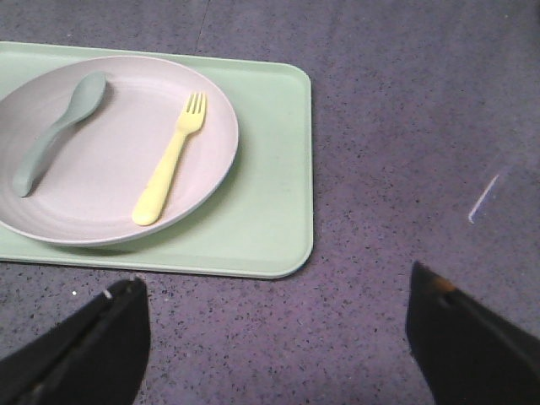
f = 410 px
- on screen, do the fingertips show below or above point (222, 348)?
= Above.
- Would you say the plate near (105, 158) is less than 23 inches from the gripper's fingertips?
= Yep.
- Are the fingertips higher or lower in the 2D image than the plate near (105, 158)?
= Lower.
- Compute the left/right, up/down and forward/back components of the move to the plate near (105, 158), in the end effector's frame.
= Left 5.9 inches, then down 1.3 inches, then forward 10.4 inches.
